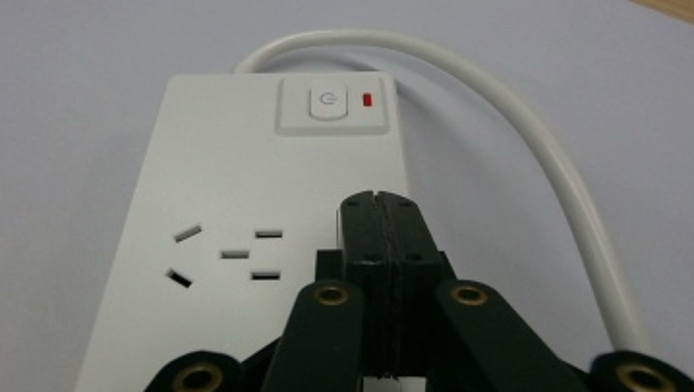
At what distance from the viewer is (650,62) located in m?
0.204

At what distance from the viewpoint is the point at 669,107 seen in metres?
0.187

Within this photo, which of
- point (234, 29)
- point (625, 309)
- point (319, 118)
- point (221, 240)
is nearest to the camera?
point (625, 309)

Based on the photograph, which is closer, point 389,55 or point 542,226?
point 542,226

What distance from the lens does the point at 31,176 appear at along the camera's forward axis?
0.160m

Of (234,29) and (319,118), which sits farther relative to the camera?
(234,29)

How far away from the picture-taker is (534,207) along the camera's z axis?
15.6 centimetres

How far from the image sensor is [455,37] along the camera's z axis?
0.699 feet

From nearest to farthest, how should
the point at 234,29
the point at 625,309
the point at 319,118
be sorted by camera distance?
the point at 625,309
the point at 319,118
the point at 234,29

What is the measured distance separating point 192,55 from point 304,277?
0.143 m

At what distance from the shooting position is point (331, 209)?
0.406 ft

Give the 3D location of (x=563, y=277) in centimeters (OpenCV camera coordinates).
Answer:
(7.2, 2.7, 14.1)

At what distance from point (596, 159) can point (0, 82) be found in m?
0.263

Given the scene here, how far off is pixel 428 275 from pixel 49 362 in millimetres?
117

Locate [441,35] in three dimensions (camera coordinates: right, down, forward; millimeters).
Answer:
(48, -81, 214)

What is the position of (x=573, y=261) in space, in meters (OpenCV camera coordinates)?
(0.077, 0.022, 0.144)

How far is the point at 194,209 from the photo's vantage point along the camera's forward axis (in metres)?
0.124

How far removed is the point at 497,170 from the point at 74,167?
16.6 cm

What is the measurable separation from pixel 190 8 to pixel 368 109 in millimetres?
141

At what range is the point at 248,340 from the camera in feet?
0.335

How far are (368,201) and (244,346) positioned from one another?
0.046 meters

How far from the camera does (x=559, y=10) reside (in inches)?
8.97

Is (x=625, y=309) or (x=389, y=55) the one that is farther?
(x=389, y=55)
